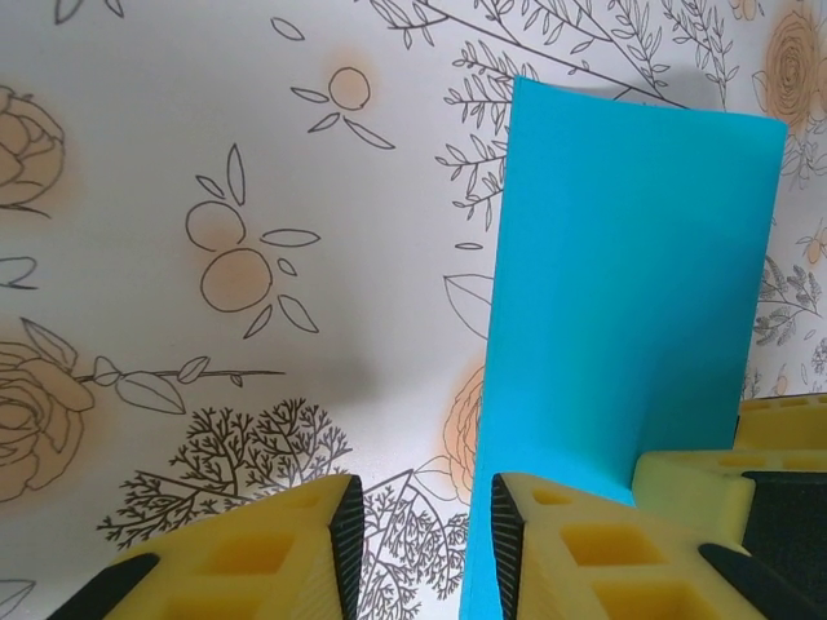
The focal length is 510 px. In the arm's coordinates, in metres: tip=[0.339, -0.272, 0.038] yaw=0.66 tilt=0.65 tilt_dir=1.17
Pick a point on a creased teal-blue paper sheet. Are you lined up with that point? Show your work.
Creased teal-blue paper sheet: at (636, 220)
Spot straight below the gripper: (372, 454)
Error right in the picture: about 0.077 m
Error up in the picture: about 0.050 m
Picture right, in the arm's axes = (cos(yaw), sin(yaw)) = (cos(0.66), sin(0.66)) = (0.790, 0.613)
Picture up, in the arm's axes = (-sin(yaw), cos(yaw)) = (-0.613, 0.790)
Move = error right * picture right + error up * picture up = 0.077 * (0.790, 0.613) + 0.050 * (-0.613, 0.790) = (0.030, 0.087) m
Target = tip + move = (0.339, -0.272) + (0.030, 0.087) = (0.369, -0.185) m
Length of the move = sqrt(0.030^2 + 0.087^2) = 0.092 m
Lined up (within 0.02 m)? 0.092 >= 0.02, so no
